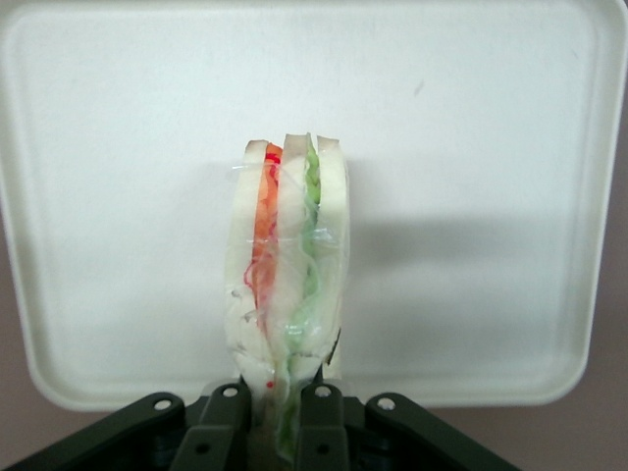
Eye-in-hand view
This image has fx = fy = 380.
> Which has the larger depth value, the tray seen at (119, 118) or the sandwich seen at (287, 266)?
tray
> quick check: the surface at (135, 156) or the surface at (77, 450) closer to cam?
surface at (77, 450)
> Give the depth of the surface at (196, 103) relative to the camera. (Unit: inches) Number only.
9.4
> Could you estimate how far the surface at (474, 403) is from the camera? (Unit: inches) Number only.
10.9
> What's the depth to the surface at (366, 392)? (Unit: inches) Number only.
10.8
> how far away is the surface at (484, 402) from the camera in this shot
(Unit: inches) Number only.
10.9
